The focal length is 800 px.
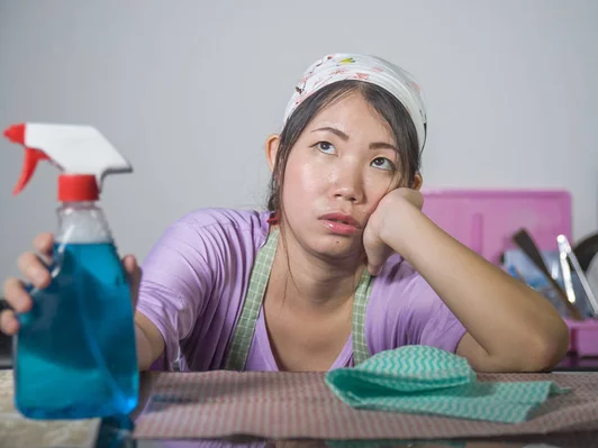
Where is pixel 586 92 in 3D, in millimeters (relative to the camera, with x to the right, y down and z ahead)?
(835, -382, 2305)

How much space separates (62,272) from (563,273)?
1.71m

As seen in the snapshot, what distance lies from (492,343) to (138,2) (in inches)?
61.1

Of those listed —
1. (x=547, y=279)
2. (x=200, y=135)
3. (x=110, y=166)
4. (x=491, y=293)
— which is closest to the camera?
(x=110, y=166)

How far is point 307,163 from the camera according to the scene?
1.12m

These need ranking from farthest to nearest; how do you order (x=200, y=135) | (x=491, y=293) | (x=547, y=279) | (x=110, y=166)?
(x=200, y=135) → (x=547, y=279) → (x=491, y=293) → (x=110, y=166)

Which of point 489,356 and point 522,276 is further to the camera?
point 522,276

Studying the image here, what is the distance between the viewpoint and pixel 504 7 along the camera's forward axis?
228 centimetres

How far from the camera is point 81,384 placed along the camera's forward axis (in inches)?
25.1

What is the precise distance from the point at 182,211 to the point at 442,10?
3.05 ft

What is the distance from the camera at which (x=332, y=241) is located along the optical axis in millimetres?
1096

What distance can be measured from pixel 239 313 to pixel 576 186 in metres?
1.45

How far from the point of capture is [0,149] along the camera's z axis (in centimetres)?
213

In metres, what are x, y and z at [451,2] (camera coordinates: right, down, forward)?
(0.43, -0.63, 2.27)

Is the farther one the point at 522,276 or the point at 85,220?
the point at 522,276

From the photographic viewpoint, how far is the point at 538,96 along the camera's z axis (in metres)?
2.29

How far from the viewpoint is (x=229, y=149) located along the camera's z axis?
7.28 feet

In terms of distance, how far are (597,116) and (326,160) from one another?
148 centimetres

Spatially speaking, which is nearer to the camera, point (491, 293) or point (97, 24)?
point (491, 293)

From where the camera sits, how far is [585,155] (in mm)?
2301

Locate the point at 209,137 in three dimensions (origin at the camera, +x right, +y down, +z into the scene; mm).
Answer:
(-248, -240, 2213)

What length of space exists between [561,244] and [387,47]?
73 centimetres

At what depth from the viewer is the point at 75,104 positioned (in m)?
2.16
